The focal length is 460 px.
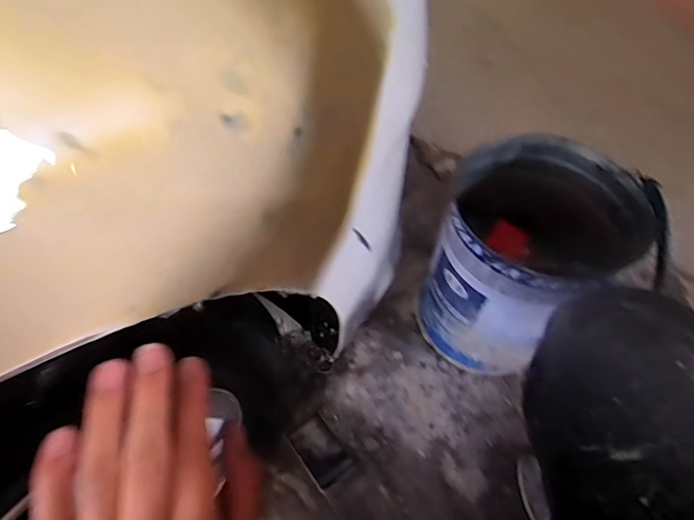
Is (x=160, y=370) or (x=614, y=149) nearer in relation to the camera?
(x=160, y=370)

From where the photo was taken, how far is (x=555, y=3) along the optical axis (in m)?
0.95

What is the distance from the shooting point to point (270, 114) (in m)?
0.27

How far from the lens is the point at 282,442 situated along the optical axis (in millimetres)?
792

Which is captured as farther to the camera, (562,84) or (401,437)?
(562,84)

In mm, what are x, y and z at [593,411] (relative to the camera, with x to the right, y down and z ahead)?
(220, 136, 427)

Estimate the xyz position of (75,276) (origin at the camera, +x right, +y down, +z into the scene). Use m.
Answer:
(-0.127, 0.008, 0.205)

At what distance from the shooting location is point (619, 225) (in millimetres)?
709

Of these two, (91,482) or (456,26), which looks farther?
(456,26)

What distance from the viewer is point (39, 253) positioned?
0.19m

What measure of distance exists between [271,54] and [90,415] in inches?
8.35

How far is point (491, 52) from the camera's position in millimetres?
1162

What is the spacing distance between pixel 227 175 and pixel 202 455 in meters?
0.14

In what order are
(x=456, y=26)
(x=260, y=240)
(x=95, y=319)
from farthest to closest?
(x=456, y=26) > (x=260, y=240) > (x=95, y=319)

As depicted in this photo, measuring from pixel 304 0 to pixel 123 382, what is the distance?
0.24 meters

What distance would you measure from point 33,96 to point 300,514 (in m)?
0.75

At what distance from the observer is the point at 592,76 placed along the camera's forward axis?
0.96 m

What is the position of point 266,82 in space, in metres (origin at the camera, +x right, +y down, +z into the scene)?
(-0.047, -0.102, 0.261)

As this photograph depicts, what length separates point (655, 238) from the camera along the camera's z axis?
2.180 ft

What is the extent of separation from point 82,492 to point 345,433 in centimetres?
65.6

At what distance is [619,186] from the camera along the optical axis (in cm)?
69.3

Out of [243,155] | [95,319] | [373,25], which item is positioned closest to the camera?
[95,319]

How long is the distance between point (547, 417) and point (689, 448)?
109mm
